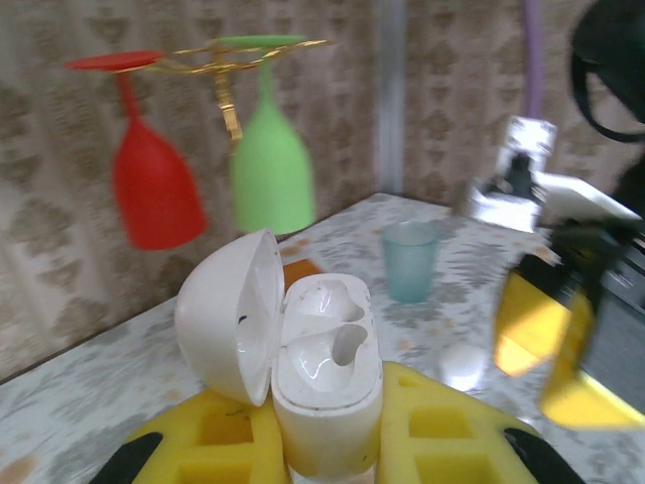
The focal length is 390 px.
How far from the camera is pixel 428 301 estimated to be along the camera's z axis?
548 mm

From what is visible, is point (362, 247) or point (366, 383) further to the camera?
point (362, 247)

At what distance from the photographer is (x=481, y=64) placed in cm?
74.7

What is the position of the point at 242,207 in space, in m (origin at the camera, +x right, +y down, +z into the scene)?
(-0.078, -0.033, 0.369)

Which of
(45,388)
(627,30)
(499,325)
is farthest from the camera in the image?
(45,388)

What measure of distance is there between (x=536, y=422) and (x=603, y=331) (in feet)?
0.85

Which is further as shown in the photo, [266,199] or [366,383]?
[266,199]

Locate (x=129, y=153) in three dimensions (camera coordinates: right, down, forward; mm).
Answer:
(-177, -80, 352)

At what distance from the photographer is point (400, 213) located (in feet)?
2.74

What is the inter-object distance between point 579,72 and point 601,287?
0.364 ft

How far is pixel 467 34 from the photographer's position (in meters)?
0.74

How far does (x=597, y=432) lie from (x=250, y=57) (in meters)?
0.65

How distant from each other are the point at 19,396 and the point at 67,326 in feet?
0.32

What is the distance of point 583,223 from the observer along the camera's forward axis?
8.41 inches

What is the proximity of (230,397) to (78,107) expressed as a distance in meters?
0.52

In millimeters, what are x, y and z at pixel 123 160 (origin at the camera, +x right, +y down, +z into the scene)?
(-183, -74, 353)

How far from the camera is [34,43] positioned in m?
0.42

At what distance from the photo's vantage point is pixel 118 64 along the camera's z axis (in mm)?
311

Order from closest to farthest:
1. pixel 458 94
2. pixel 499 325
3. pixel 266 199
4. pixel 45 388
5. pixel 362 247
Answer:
pixel 499 325
pixel 266 199
pixel 45 388
pixel 362 247
pixel 458 94

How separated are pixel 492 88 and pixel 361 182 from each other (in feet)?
1.09

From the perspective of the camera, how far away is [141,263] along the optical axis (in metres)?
0.57

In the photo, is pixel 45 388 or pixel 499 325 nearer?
pixel 499 325

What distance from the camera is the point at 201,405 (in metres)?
0.07
